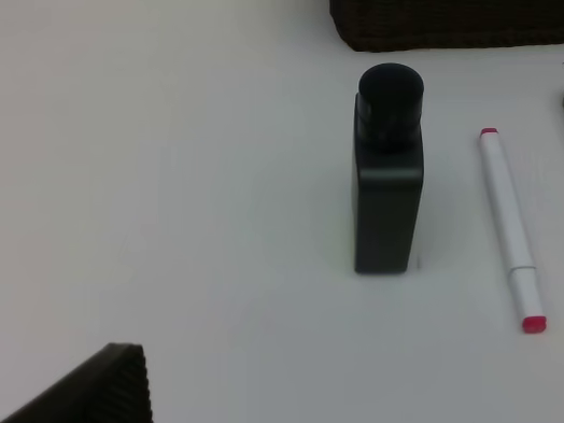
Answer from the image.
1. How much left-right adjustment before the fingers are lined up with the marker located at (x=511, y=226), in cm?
10.2cm to the right.
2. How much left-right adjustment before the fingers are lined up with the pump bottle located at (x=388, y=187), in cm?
1.7cm to the right.
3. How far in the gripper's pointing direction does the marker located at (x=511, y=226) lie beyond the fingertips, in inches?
Approximately 11.0in.
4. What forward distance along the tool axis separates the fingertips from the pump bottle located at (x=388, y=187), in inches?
Approximately 8.2in.
